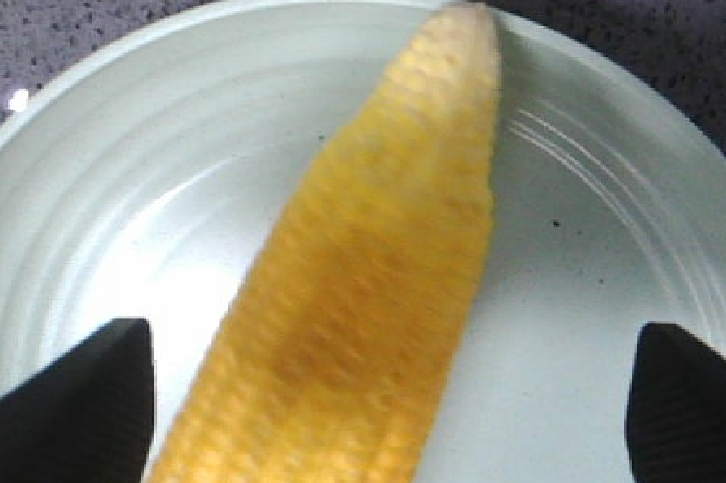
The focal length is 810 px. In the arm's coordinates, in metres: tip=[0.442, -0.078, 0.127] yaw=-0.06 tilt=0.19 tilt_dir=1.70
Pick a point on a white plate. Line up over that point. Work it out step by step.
White plate: at (128, 196)
Going straight down, the gripper lands at: (404, 337)
Error right in the picture ≈ -0.062 m
Error up in the picture ≈ 0.014 m
Picture right, in the arm's axes = (cos(yaw), sin(yaw)) = (cos(-0.06), sin(-0.06)) = (0.998, -0.060)
Picture up, in the arm's axes = (-sin(yaw), cos(yaw)) = (0.060, 0.998)
Move = error right · picture right + error up · picture up = -0.062 · (0.998, -0.060) + 0.014 · (0.060, 0.998) = (-0.061, 0.018) m
New position = tip + move = (0.442, -0.078) + (-0.061, 0.018) = (0.381, -0.060) m
Distance to move = √((-0.061)² + 0.018²) = 0.064 m
Lined up already (within 0.02 m)? 0.064 ≥ 0.02, so no
